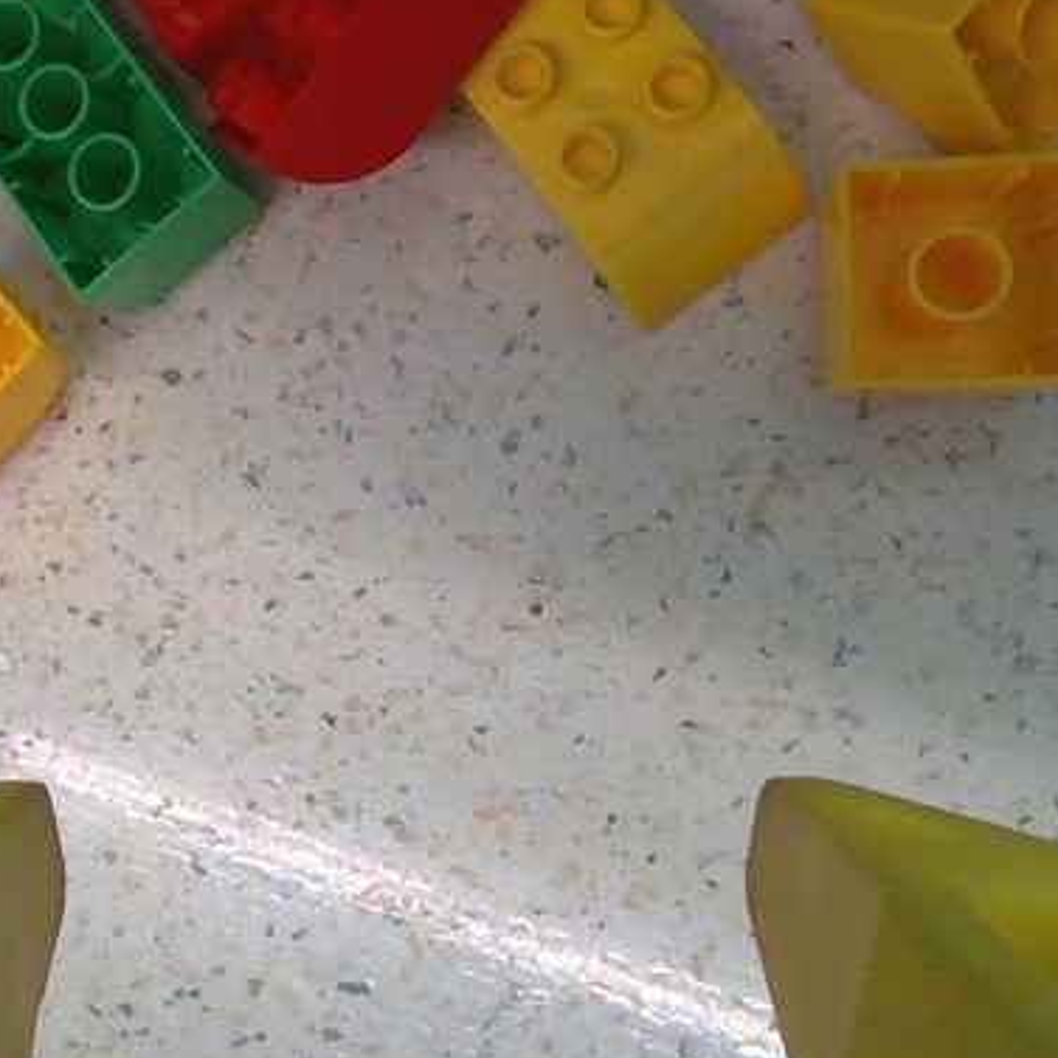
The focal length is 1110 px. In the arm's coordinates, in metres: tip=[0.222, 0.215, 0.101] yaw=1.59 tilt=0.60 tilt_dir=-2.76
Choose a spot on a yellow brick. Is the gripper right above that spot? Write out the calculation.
Yellow brick: pixel (628, 125)
Spot straight below the gripper: (531, 690)
Offset right in the image ≈ 0.019 m
Offset up in the image ≈ 0.086 m
Image right, in the arm's axes = (cos(yaw), sin(yaw)) = (cos(1.59), sin(1.59)) = (-0.019, 1.000)
Image up, in the arm's axes = (-sin(yaw), cos(yaw)) = (-1.000, -0.019)
Move = offset right * image right + offset up * image up = 0.019 * (-0.019, 1.000) + 0.086 * (-1.000, -0.019) = (-0.086, 0.017) m
New position = tip + move = (0.222, 0.215) + (-0.086, 0.017) = (0.136, 0.232) m
Distance to move = sqrt((-0.086)^2 + 0.017^2) = 0.088 m
Lined up (within 0.02 m)? 0.088 >= 0.02, so no
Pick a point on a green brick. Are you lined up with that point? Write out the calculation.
Green brick: pixel (130, 201)
Spot straight below the gripper: (531, 690)
Offset right in the image ≈ -0.060 m
Offset up in the image ≈ 0.080 m
Image right, in the arm's axes = (cos(yaw), sin(yaw)) = (cos(1.59), sin(1.59)) = (-0.019, 1.000)
Image up, in the arm's axes = (-sin(yaw), cos(yaw)) = (-1.000, -0.019)
Move = offset right * image right + offset up * image up = -0.060 * (-0.019, 1.000) + 0.080 * (-1.000, -0.019) = (-0.079, -0.062) m
New position = tip + move = (0.222, 0.215) + (-0.079, -0.062) = (0.143, 0.153) m
Distance to move = sqrt((-0.079)^2 + (-0.062)^2) = 0.100 m
Lined up (within 0.02 m)? 0.100 >= 0.02, so no
